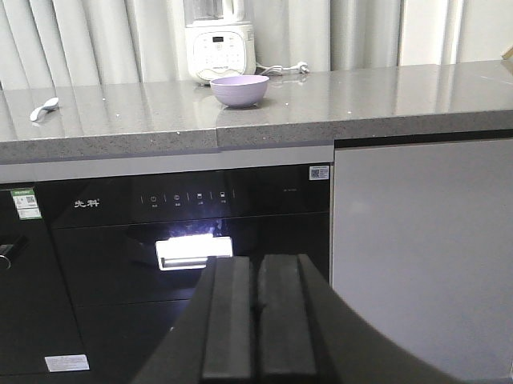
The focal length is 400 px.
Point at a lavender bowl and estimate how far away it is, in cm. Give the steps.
Position in the image: (243, 91)
Opposite edges: (213, 91), (265, 91)
Size in the image = 265 - 213 = 52 px
Real size ≈ 11.5 cm
Distance = focal length * real size / size in the image = 400 * 11.5 / 52 = 88.5 cm
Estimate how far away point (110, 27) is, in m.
1.289
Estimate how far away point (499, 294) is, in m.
0.922
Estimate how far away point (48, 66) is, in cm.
133.5
